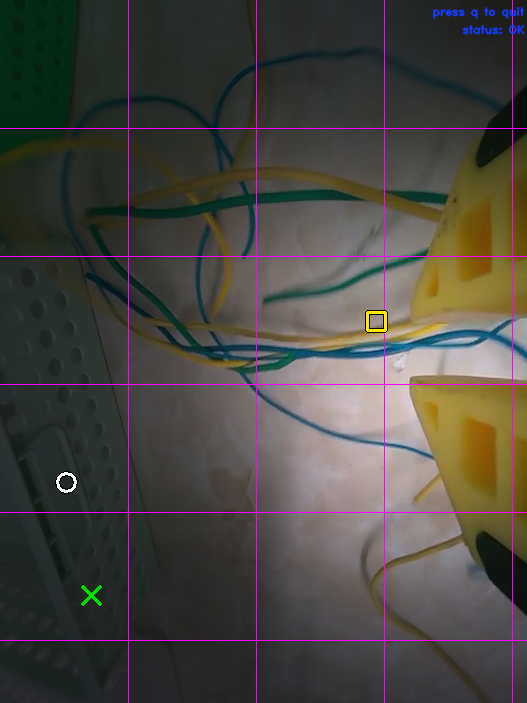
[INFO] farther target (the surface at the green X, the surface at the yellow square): The surface at the green X.
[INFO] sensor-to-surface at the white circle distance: 8 inches.
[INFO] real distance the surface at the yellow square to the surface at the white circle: 7 inches.
